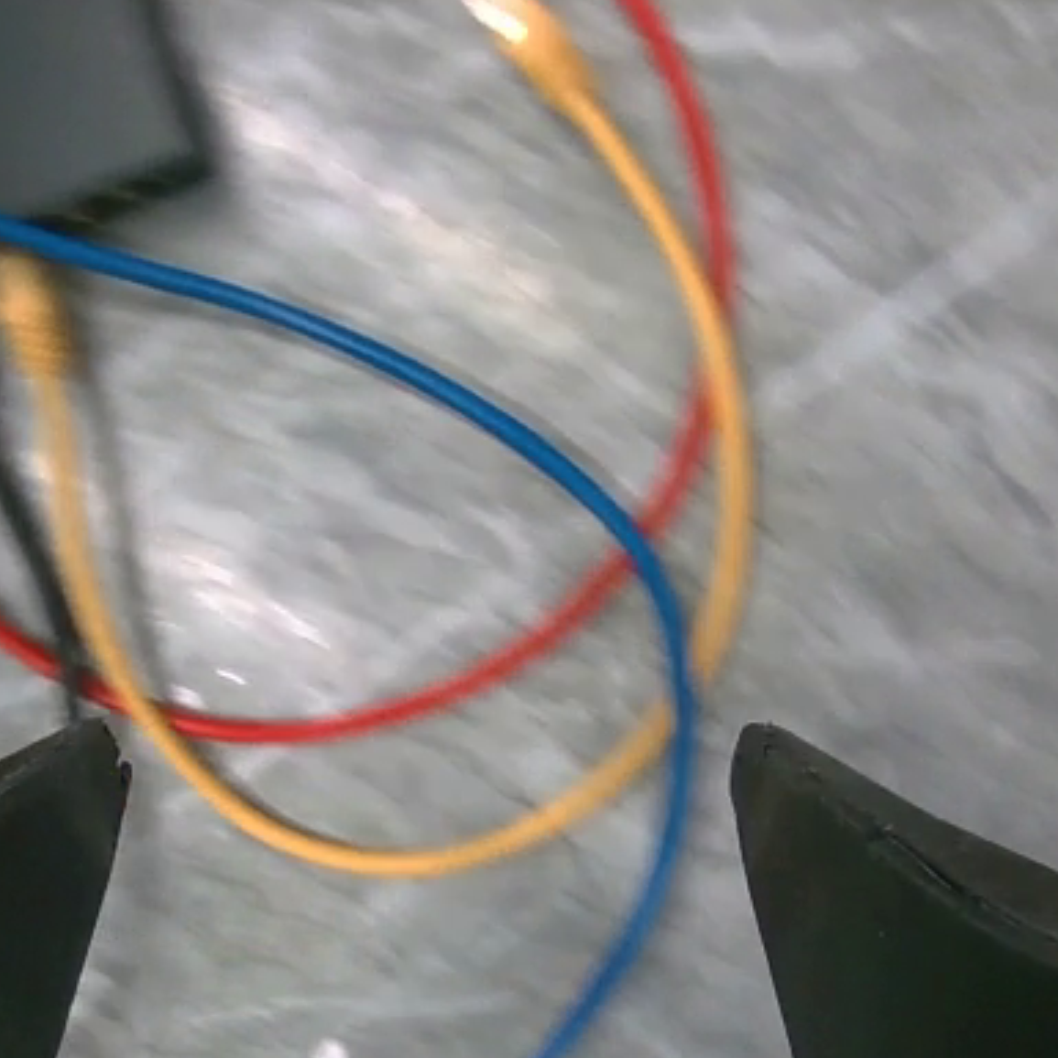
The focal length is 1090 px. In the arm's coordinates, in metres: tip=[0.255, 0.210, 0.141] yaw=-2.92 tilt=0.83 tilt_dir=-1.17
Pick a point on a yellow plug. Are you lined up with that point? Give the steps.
Yellow plug: at (529, 31)
Where the gripper would land if lowered straight down: (540, 658)
Gap right in the picture ≈ 0.000 m
Gap up in the picture ≈ 0.146 m
Picture right, in the arm's axes = (cos(yaw), sin(yaw)) = (cos(-2.92), sin(-2.92)) = (-0.976, -0.220)
Picture up, in the arm's axes = (-sin(yaw), cos(yaw)) = (0.220, -0.976)
Move = gap right * picture right + gap up * picture up = 0.000 * (-0.976, -0.220) + 0.146 * (0.220, -0.976) = (0.032, -0.142) m
Goal = tip + move = (0.255, 0.210) + (0.032, -0.142) = (0.287, 0.068) m
Length of the move = sqrt(0.032^2 + (-0.142)^2) = 0.146 m
Lined up (within 0.02 m)? 0.146 >= 0.02, so no
